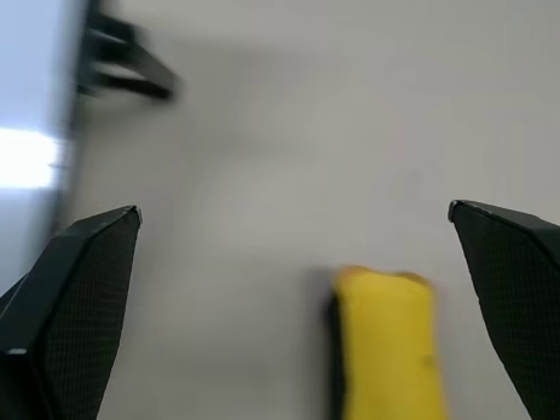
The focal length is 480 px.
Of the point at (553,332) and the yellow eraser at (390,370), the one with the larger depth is the yellow eraser at (390,370).
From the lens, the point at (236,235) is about twenty-three centimetres away.
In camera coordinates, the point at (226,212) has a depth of twenty-four centimetres.
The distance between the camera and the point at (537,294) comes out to eight centimetres.
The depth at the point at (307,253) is twenty-three centimetres.
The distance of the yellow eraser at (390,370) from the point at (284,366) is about four centimetres.
